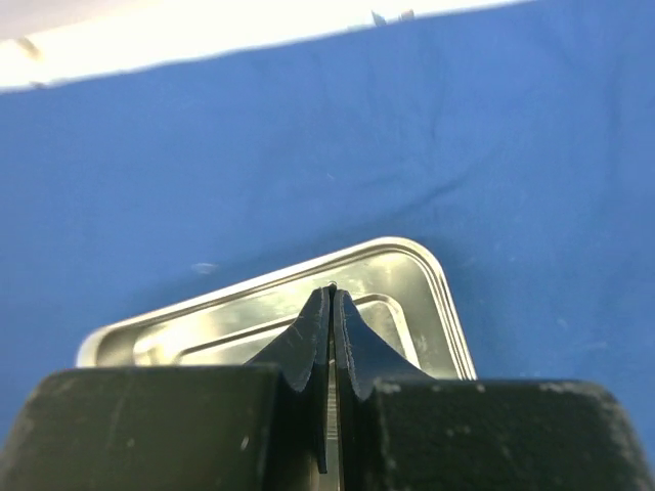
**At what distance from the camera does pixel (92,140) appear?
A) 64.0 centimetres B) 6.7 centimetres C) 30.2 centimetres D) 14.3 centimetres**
C)

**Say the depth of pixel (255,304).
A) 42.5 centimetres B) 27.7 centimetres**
B)

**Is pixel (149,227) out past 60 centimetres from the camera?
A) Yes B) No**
B)

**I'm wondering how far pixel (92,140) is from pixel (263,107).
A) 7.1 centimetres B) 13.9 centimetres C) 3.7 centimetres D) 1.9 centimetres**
B)

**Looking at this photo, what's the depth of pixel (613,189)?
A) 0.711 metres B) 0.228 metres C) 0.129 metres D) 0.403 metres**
B)

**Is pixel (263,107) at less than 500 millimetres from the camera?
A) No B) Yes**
B)

